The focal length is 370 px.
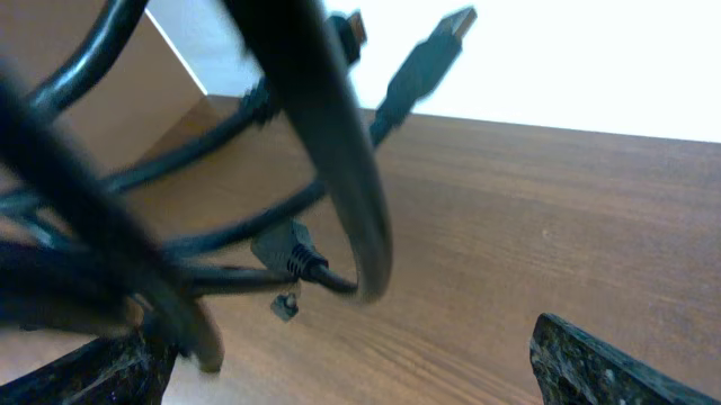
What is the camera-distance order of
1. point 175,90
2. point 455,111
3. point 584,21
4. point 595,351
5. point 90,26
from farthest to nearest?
point 175,90 → point 90,26 → point 455,111 → point 584,21 → point 595,351

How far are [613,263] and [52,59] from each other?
3.362 feet

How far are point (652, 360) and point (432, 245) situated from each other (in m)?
0.254

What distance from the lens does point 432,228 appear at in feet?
1.696

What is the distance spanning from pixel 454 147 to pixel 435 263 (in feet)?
0.705

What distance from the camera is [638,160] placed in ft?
1.585

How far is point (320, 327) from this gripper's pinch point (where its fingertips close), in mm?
405

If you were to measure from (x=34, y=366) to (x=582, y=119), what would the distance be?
93.7cm

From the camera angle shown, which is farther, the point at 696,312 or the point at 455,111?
the point at 455,111

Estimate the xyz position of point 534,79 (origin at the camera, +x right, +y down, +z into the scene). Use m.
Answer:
(0.252, -0.173, 0.519)

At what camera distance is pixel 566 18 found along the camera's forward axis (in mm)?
439

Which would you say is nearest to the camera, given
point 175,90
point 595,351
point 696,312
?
point 595,351

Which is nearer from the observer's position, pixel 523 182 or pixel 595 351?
pixel 595 351

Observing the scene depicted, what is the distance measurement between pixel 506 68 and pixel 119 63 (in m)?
0.827

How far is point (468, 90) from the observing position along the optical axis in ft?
1.934

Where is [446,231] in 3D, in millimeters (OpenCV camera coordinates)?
(123, 42, 507)

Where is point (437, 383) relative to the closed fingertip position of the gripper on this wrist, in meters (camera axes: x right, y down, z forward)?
(0.086, 0.162, 0.297)

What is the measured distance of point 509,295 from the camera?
42.7cm

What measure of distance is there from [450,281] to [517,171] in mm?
200

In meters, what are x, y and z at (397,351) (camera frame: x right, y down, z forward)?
(0.046, 0.177, 0.426)

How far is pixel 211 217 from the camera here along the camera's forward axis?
68.1 centimetres

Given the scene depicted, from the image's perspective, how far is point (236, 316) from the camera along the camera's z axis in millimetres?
526

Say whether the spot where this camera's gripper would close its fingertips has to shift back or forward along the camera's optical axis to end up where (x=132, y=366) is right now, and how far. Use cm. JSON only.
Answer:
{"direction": "back", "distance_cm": 2.0}

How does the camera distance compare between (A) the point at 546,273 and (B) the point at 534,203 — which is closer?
(A) the point at 546,273

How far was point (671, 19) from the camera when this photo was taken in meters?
0.390

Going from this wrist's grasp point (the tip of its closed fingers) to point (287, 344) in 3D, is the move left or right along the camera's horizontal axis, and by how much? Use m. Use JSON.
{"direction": "left", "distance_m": 0.091}

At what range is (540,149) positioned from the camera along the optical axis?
54.4cm
